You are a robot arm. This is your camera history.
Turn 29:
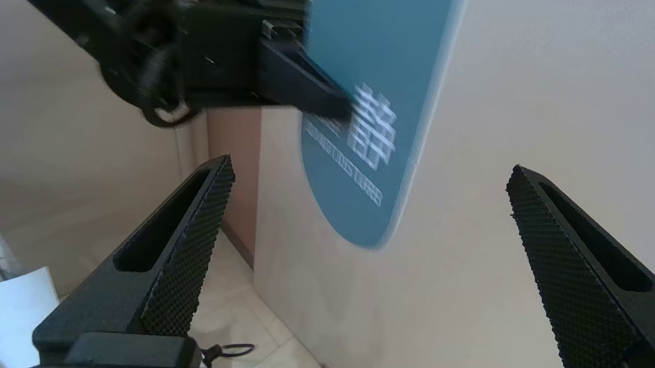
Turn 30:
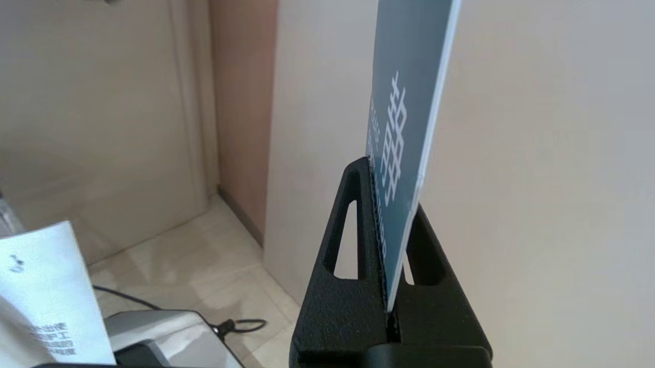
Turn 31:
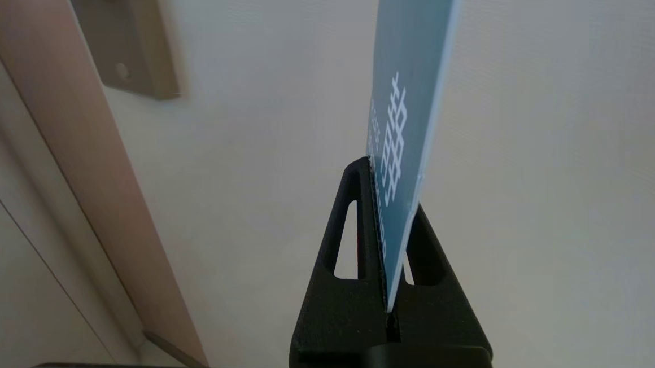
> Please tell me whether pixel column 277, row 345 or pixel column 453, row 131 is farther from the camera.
pixel column 277, row 345
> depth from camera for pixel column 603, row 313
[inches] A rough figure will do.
8 in
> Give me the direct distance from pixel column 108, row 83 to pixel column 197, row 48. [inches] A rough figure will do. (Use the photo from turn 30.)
8 in
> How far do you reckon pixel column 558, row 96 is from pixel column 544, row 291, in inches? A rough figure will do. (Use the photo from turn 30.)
8 in
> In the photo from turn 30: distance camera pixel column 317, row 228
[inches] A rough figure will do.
26 in
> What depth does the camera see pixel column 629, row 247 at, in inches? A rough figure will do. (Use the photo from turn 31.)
7 in
